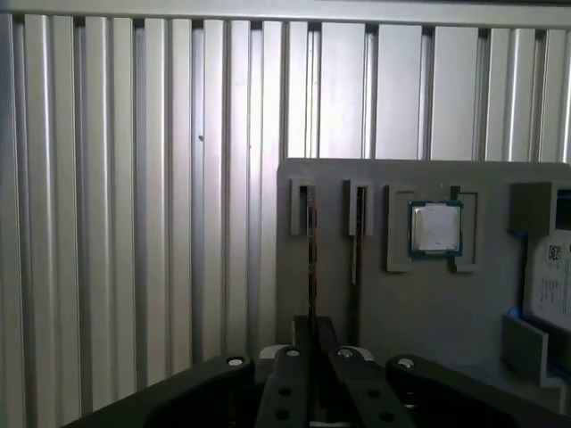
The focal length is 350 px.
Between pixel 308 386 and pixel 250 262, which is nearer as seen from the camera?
pixel 308 386

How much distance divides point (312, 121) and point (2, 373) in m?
0.282

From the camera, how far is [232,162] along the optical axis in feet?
0.797

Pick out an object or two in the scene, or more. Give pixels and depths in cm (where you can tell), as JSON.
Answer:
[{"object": "ram", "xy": [311, 250]}, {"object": "processor chip", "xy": [435, 227], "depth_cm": 22.8}, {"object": "grey holder plate", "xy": [427, 303], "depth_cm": 24.3}]

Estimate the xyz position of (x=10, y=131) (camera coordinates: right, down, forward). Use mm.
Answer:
(-188, -59, 238)

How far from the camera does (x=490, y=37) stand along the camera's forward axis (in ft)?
0.790

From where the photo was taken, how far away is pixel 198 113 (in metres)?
0.241

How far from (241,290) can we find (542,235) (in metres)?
0.201

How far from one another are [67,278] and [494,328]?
302 millimetres

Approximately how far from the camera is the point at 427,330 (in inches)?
9.61

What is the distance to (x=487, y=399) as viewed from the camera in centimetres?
8.3

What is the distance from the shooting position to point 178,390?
8.8 centimetres

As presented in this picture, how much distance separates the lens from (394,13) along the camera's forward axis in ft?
0.780

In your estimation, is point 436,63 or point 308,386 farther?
point 436,63

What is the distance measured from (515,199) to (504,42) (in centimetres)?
10.9

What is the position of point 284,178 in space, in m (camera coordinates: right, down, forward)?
(-0.001, -0.026, 0.235)

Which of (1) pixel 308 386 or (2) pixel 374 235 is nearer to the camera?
(1) pixel 308 386

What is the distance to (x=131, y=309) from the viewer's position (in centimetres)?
24.7
